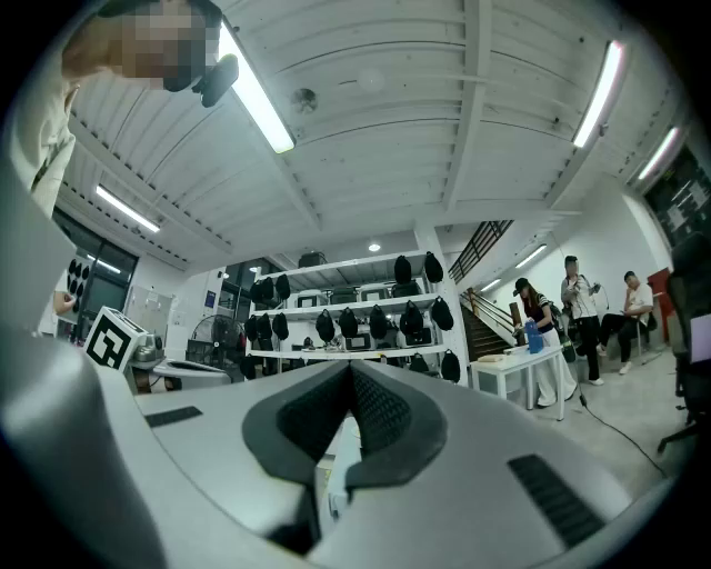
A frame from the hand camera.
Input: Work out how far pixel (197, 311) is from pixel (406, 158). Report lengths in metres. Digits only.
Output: 5.5
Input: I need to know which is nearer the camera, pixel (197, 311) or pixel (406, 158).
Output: pixel (406, 158)
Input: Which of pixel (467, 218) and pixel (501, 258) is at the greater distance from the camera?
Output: pixel (501, 258)
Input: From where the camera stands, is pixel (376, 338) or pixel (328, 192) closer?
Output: pixel (376, 338)
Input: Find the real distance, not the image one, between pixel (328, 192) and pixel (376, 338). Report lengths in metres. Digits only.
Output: 1.8
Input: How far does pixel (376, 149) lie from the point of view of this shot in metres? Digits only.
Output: 1.5
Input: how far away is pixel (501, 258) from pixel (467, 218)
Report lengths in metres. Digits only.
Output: 3.1
